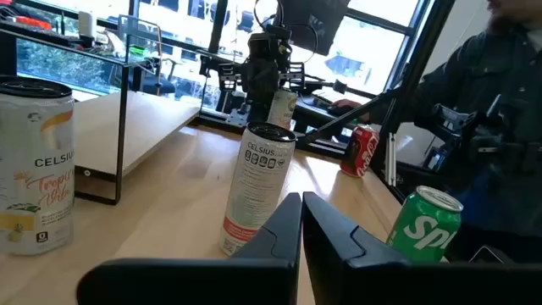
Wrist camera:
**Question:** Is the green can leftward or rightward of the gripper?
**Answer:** right

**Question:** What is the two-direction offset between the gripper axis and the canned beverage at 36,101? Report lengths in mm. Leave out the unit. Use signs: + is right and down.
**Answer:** (-192, -23)

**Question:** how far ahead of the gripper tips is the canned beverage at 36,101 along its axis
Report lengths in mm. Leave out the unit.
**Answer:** 113

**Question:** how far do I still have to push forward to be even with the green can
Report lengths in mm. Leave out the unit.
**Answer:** 176

